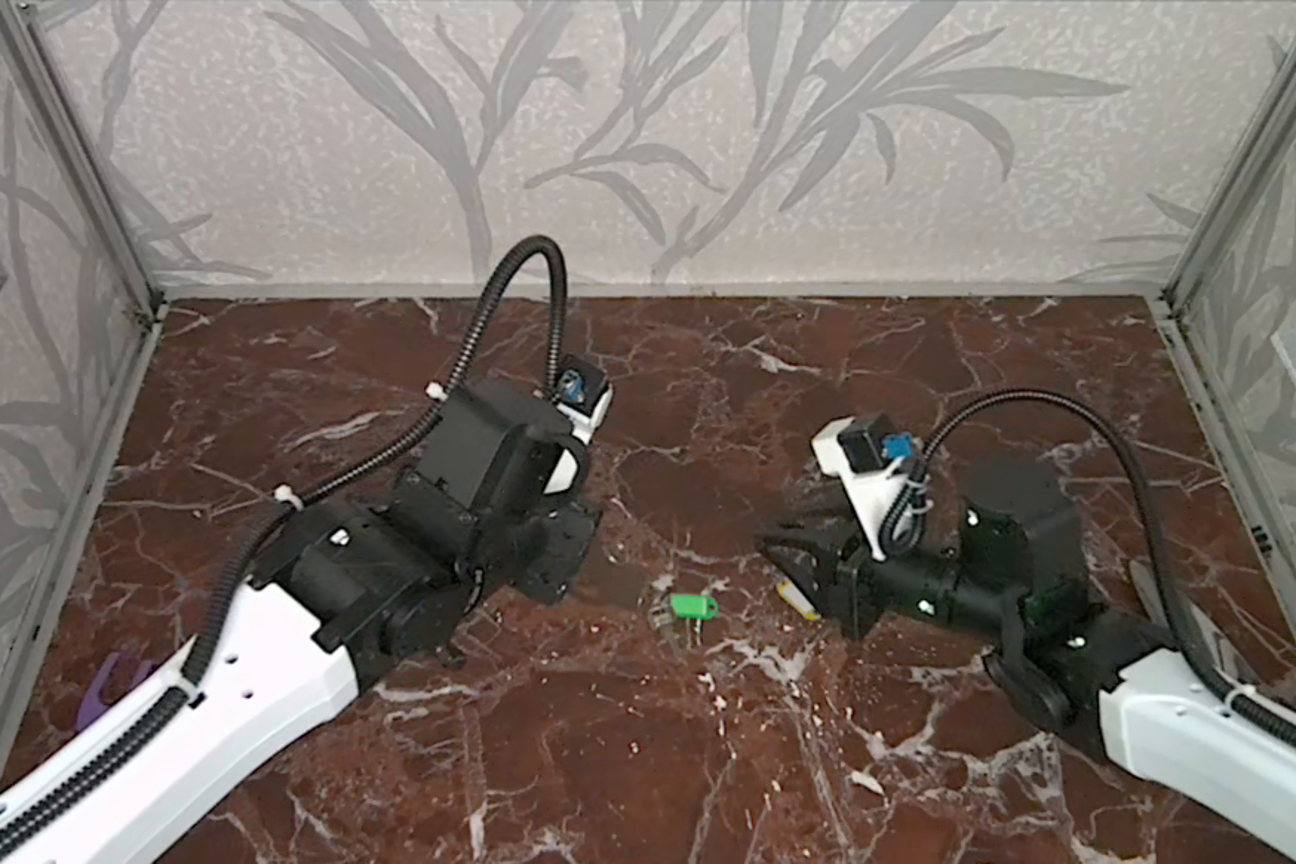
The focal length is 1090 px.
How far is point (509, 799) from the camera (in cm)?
87.8
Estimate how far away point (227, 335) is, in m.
1.21
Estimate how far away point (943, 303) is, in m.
1.24
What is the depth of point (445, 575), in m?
0.53
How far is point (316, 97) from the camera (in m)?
1.08
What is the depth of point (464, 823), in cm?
86.7
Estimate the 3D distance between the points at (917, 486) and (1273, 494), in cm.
64.3
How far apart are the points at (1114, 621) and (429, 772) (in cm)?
54.1
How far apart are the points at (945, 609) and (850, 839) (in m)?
0.26
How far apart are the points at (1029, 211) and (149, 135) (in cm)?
94.3
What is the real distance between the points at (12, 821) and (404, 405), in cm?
72.9
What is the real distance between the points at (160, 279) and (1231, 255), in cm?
120.1
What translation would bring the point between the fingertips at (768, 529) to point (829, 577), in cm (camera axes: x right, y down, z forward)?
3.2, 2.3, -7.1
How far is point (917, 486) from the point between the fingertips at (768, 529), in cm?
14.4
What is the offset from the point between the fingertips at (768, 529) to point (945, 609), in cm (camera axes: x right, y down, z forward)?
10.0, 3.8, -10.9
